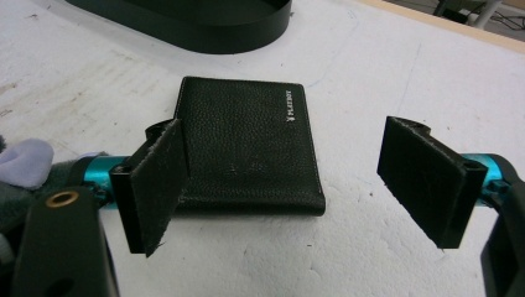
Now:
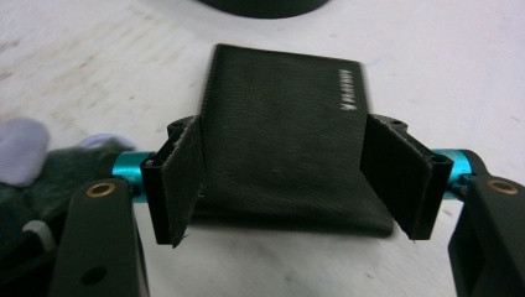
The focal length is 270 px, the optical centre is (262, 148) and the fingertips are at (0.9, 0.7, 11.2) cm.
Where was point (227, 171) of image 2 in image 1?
[194, 172]
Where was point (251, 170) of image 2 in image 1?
[213, 170]
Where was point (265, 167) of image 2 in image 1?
[224, 168]
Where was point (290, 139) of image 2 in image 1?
[243, 145]
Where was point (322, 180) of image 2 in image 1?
[270, 174]
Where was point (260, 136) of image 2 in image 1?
[219, 145]
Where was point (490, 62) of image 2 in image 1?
[407, 79]
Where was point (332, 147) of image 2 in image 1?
[277, 150]
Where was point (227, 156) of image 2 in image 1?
[194, 161]
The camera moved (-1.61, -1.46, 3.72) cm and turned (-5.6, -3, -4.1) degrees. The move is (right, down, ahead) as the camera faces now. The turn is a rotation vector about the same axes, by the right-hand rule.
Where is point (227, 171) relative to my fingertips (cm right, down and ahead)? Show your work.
Same point in image 1: (194, 172)
Lens distortion: small
Without the rotation = (194, 172) rotated by (5.6, 3, 4.1) degrees = (208, 141)
Parallax in y = 141 - 171 = -30 px
Pixels from centre = 141 - 148 = -7 px
Depth = (focal length * move down - pixels from centre * move ahead) / parallax = (270 * (-1.46) - (-7) * 3.72) / (-30) = (-394.2 - (-26.04)) / (-30) = -368.16 / (-30) = 12.3 cm
Right of the camera = (x - centre x) * depth / focal length = (227 - 262) * 12.3 / 270 = -1.6 cm
Down from the camera = (y - centre y) * depth / focal length = (171 - 148) * 12.3 / 270 = 1.0 cm
Offset = (right, down, depth) - fingertips = (-1.6, 1.0, 12.3) - (0.9, 0.7, 11.2) = (-2.5, 0.3, 1.1) cm
Between the fingers? maybe
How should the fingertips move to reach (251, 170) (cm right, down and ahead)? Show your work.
Same point in image 1: (213, 170)
Lens distortion: small
Without the rotation = (213, 170) rotated by (5.6, 3, 4.1) degrees = (227, 140)
Parallax in y = 140 - 170 = -30 px
Pixels from centre = 140 - 148 = -8 px
Depth = (focal length * move down - pixels from centre * move ahead) / parallax = (270 * (-1.46) - (-8) * 3.72) / (-30) = (-394.2 - (-29.76)) / (-30) = -364.44 / (-30) = 12.1 cm
Right of the camera = (x - centre x) * depth / focal length = (251 - 262) * 12.1 / 270 = -0.5 cm
Down from the camera = (y - centre y) * depth / focal length = (170 - 148) * 12.1 / 270 = 1.0 cm
Offset = (right, down, depth) - fingertips = (-0.5, 1.0, 12.1) - (0.9, 0.7, 11.2) = (-1.4, 0.3, 0.9) cm
Between the fingers? maybe
